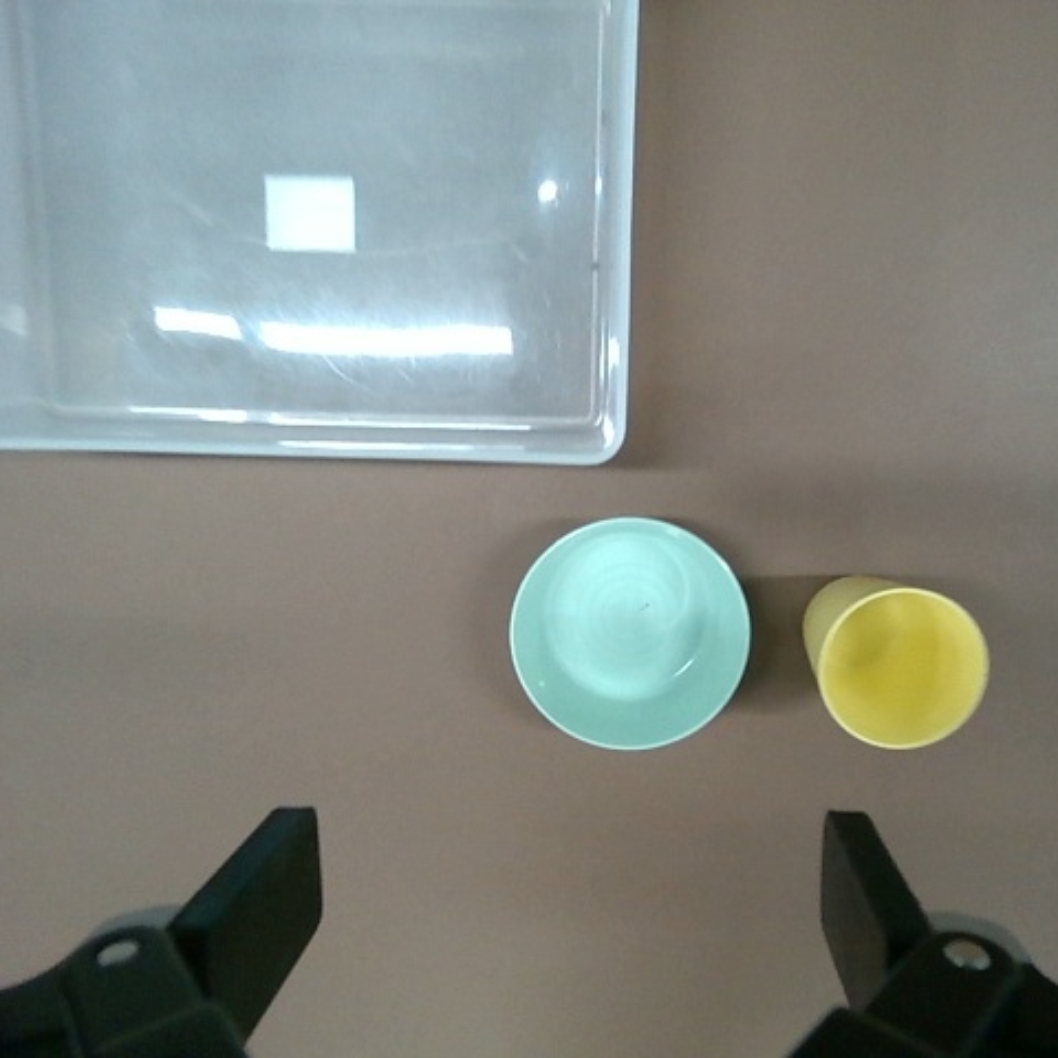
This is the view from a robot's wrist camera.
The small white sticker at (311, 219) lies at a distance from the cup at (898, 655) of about 374 mm.
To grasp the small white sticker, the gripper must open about 44 mm.
